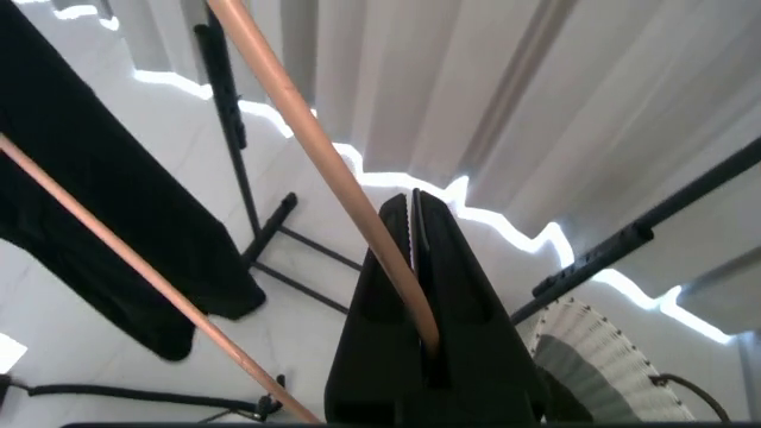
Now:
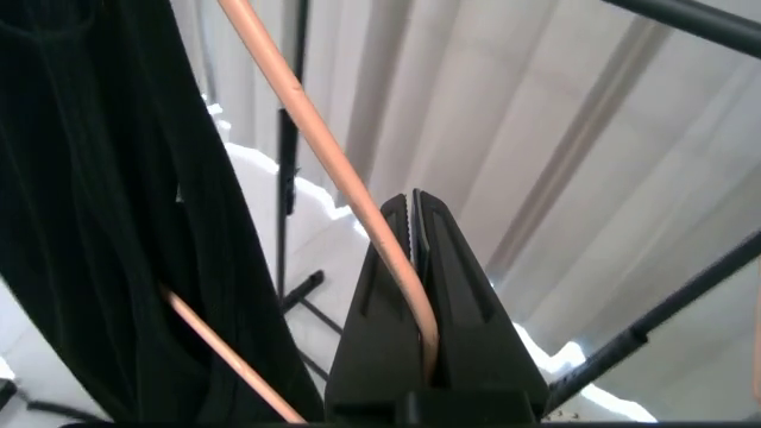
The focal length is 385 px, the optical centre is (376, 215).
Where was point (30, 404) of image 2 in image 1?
[31, 391]
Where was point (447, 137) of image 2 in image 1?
[405, 24]
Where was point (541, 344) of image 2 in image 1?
[521, 228]
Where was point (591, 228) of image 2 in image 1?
[573, 109]
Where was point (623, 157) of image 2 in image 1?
[610, 24]
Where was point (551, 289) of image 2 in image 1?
[531, 175]
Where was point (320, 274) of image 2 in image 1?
[292, 196]
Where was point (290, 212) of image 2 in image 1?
[243, 145]
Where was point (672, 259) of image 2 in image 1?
[657, 131]
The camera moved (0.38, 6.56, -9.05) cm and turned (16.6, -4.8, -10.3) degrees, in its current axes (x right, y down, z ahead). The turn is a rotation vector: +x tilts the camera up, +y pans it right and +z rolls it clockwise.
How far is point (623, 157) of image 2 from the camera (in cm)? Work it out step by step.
Match in image 1: (610, 24)
Lens distortion: small
Without the rotation = (610, 24) rotated by (-16.6, 4.8, 10.3) degrees = (656, 186)
Disparity in x = 656 − 623 = 33 px
Pixels from centre = 656 − 376 = 280 px
Depth = (focal length × move right − pixels from centre × move ahead) ÷ disparity = (385 × 0.38 − 280 × (-9.05)) ÷ 33 = (146.3 − (-2534)) ÷ 33 = 2680.3 ÷ 33 = 81.2 cm
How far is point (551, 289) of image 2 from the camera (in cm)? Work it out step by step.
Match in image 1: (531, 175)
Lens distortion: small
Without the rotation = (531, 175) rotated by (-16.6, 4.8, 10.3) degrees = (569, 321)
Disparity in y = 321 − 289 = 32 px
Pixels from centre = 321 − 215 = 106 px
Depth = (focal length × move down − pixels from centre × move ahead) ÷ disparity = (385 × 6.56 − 106 × (-9.05)) ÷ 32 = (2525.6 − (-959.3)) ÷ 32 = 3484.9 ÷ 32 = 108.9 cm
